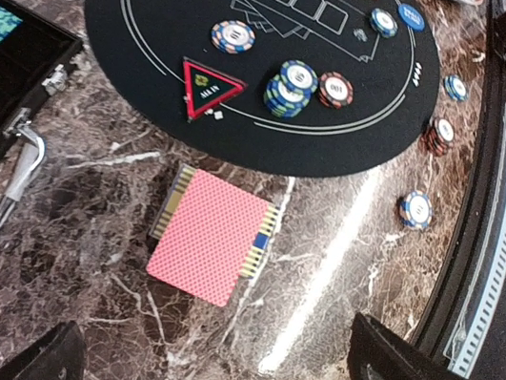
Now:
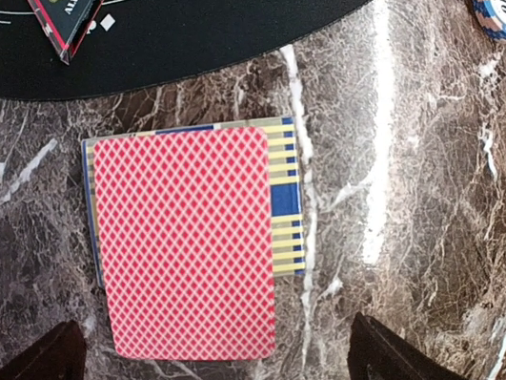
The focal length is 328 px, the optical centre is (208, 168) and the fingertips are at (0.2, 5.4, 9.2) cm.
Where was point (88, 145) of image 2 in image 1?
[186, 167]
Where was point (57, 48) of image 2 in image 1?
[188, 110]
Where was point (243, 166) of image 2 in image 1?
[254, 217]
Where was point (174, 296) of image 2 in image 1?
[192, 259]
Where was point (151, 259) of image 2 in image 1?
[192, 235]
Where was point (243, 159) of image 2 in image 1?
[256, 215]
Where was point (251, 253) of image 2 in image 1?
[236, 256]
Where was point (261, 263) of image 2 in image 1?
[237, 263]
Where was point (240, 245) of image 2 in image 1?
[233, 251]
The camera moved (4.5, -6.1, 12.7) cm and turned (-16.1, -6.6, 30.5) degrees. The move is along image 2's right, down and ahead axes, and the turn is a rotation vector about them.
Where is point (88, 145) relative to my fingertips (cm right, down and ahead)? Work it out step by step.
Match in image 1: (186, 167)
Lens distortion: small
With the camera's turn undone = (186, 167) rotated by (16.1, 6.6, -30.5) degrees = (200, 79)
Shift in x = 200 - 88 = 112 px
Pixels from centre = 200 - 208 = -8 px
Depth = (focal length * move right - pixels from centre * move ahead) / shift = (328 * 4.5 - (-8) * 12.7) / 112 = (1476 - (-101.6)) / 112 = 1577.6 / 112 = 14.1 cm
Right of the camera: about -5.5 cm
Down from the camera: about -1.0 cm
From the fingertips = (right, down, depth) - fingertips = (-5.5, -1.0, 14.1) - (0.2, 5.4, 9.2) = (-5.7, -6.4, 4.9) cm
Between the fingers? no
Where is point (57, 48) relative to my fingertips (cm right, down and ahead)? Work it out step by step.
Match in image 1: (188, 110)
Lens distortion: too large to triangulate
Depth: about 14.7 cm
Right of the camera: about -7.7 cm
Down from the camera: about -6.1 cm
From the fingertips = (right, down, depth) - fingertips = (-7.7, -6.1, 14.7) - (0.2, 5.4, 9.2) = (-7.9, -11.5, 5.5) cm
Between the fingers? no
